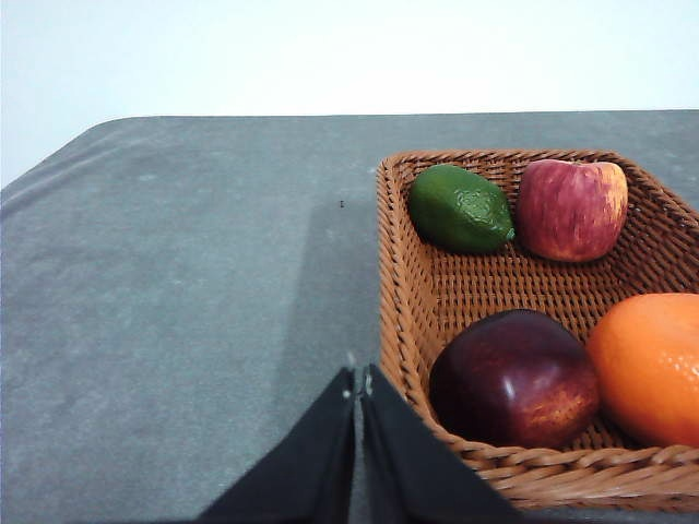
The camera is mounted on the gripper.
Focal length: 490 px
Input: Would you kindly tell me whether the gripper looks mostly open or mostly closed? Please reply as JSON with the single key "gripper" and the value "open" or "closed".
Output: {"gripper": "closed"}
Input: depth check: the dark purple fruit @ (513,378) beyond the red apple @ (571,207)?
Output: Nope
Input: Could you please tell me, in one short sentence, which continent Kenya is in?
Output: Kenya is in Africa.
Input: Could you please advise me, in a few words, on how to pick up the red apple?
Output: Grip it gently to avoid bruising.
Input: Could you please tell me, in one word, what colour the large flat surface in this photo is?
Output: Grey
